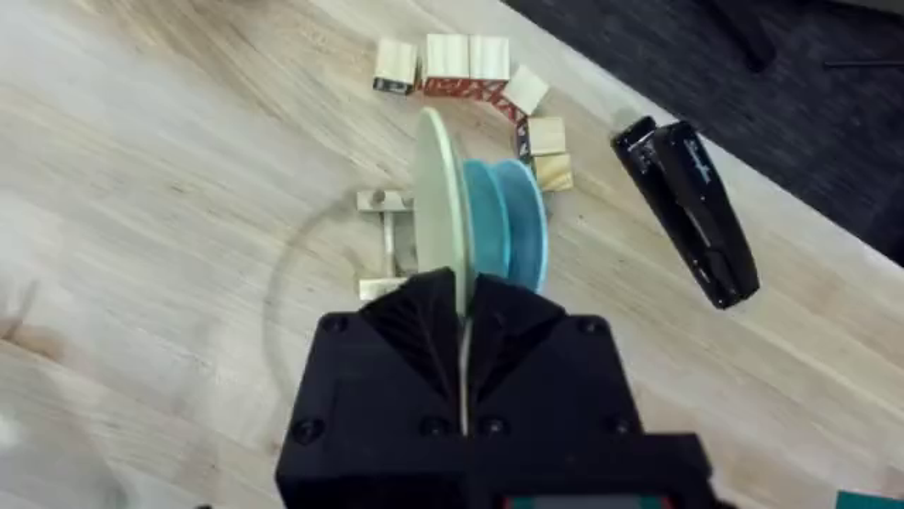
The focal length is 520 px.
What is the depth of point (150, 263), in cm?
37.4
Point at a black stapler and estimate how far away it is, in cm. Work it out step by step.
Position in the image: (664, 156)
Opposite edges: (641, 119), (752, 294)
Size in pixels = sqrt((752 - 641)**2 + (294 - 119)**2) = 207 px
Actual size ~ 17.6 cm
Distance = focal length * actual size / size in pixels = 520 * 17.6 / 207 = 44.2 cm
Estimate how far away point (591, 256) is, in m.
0.45
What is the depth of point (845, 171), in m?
1.54
